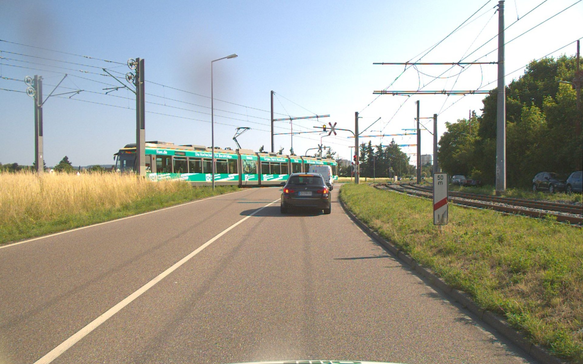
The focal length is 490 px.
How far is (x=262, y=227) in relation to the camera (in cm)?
1358

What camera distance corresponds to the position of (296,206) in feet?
58.2

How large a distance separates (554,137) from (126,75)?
33.2 metres

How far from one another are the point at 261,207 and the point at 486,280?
1502cm

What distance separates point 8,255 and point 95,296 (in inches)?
151

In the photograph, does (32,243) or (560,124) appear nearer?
(32,243)

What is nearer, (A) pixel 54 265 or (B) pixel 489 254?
(B) pixel 489 254

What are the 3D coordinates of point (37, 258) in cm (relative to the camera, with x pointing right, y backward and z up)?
(-447, -847, -131)

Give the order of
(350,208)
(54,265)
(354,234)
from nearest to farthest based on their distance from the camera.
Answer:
(54,265) < (354,234) < (350,208)

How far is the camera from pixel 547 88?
161 feet

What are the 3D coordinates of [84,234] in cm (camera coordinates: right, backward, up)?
(-505, -1170, -125)

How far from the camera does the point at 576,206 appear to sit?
18.4 metres

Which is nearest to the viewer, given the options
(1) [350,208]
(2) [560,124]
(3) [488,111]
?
(1) [350,208]

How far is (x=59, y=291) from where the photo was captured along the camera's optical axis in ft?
20.2

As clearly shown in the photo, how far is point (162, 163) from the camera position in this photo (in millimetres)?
35969

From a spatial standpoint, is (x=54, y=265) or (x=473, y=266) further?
(x=54, y=265)

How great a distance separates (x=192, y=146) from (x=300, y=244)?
103 feet

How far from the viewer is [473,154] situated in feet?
176

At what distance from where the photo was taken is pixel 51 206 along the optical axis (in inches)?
621

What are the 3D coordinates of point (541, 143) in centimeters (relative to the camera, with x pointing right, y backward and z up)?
(2069, -4129, 284)

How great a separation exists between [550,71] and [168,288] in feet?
183

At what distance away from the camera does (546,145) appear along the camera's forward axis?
39.5 meters

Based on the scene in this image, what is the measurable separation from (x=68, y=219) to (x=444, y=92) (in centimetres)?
2265
